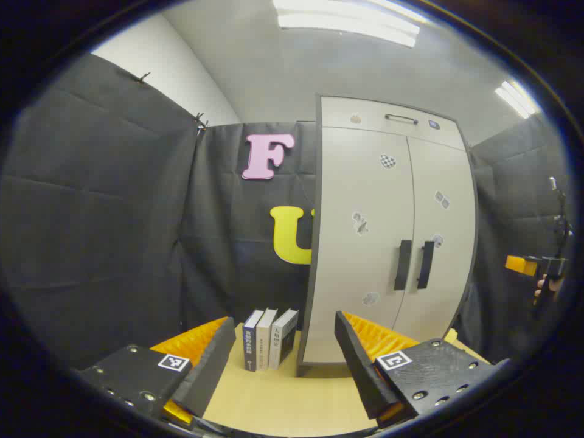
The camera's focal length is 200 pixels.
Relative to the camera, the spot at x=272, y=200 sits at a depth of 96 centimeters.
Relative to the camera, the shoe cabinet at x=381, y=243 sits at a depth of 42 centimeters.
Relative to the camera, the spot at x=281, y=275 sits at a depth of 92 centimeters.
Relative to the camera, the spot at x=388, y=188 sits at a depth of 43 centimeters.
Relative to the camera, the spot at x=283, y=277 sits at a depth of 92 centimeters.
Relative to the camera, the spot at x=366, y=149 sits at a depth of 44 centimeters.
